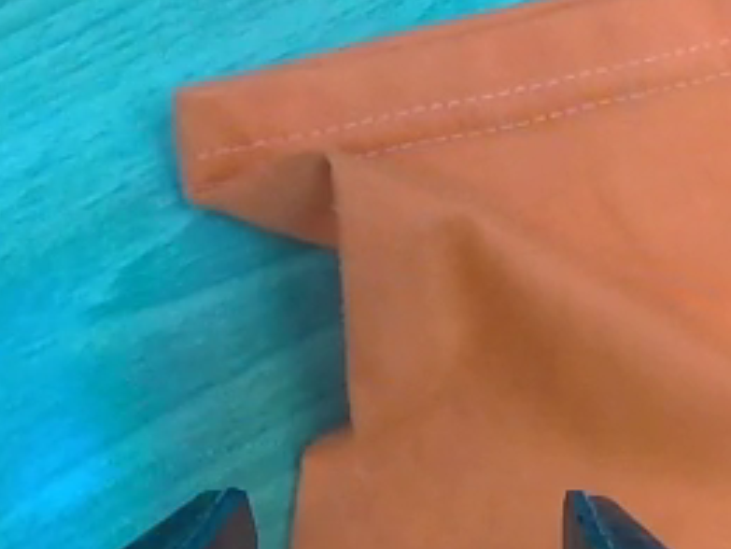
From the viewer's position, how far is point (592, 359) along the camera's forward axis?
22.0cm

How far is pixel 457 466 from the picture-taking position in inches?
8.55

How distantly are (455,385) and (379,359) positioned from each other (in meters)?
0.017

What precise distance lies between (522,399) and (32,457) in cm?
9.5

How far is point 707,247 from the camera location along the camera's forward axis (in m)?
0.226

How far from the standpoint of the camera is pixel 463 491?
0.217 meters

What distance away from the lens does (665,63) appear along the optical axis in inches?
8.94

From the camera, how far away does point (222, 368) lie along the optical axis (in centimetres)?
21.4

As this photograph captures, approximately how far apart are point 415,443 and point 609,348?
0.044 m

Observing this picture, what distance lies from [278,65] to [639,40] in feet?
0.242

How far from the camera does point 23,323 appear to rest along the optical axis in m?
0.211

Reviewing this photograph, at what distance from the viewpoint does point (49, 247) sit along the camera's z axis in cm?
21.2

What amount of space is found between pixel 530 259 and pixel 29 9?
10.5 cm

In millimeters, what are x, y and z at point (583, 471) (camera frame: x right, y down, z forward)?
(45, 41, 220)

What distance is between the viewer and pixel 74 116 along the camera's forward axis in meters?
0.215

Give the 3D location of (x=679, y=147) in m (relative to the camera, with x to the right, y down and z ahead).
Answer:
(0.065, -0.026, 0.226)

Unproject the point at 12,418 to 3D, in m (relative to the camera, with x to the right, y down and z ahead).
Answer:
(-0.066, 0.028, 0.210)

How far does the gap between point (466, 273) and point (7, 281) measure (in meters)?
0.087
